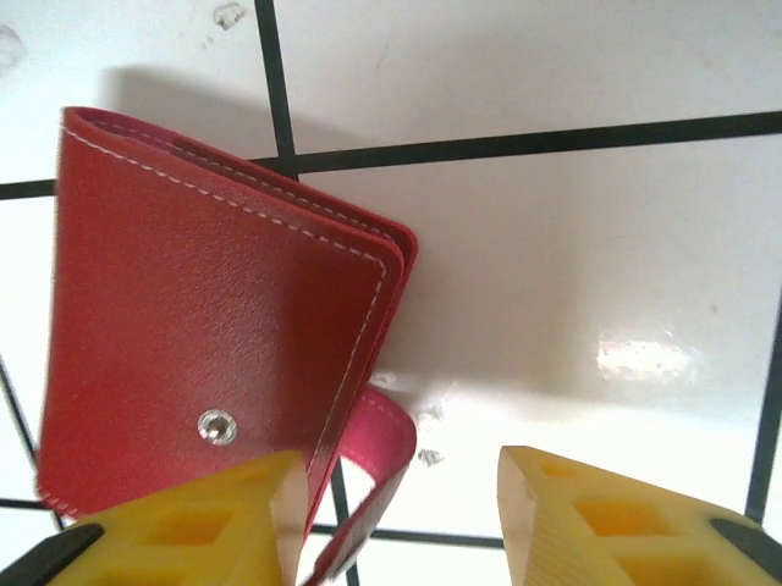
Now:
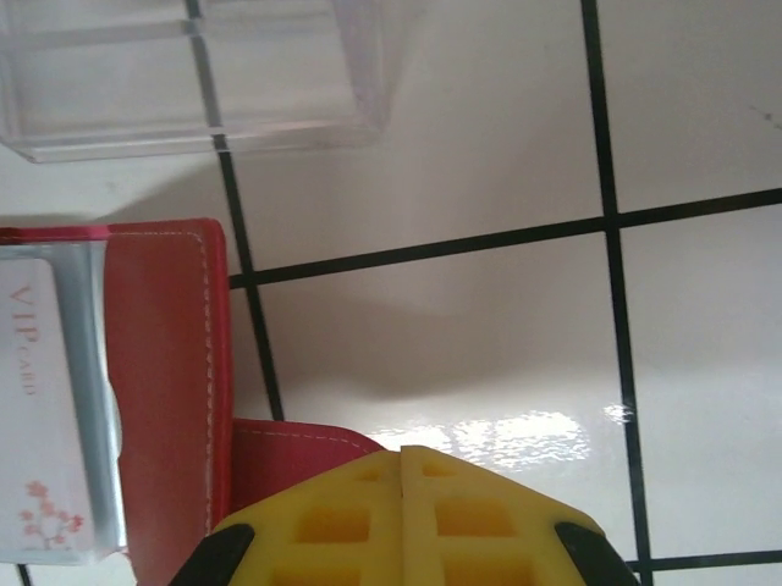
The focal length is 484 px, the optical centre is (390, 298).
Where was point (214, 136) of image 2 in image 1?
out of view
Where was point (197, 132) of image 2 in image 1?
out of view
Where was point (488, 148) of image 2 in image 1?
out of view
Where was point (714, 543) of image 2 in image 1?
out of view
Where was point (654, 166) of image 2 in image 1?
out of view
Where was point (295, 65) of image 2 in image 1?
out of view
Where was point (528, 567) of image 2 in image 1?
on the gripper
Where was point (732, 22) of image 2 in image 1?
out of view
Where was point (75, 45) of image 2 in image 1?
out of view
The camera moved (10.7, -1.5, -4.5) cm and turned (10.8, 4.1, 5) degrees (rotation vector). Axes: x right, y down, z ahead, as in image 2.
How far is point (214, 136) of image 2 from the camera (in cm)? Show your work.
In image 1: out of view, so can't triangulate
Depth by eye ≈ 13.2 cm
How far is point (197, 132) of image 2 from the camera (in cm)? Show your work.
In image 1: out of view, so can't triangulate
Depth by eye ≈ 13.2 cm
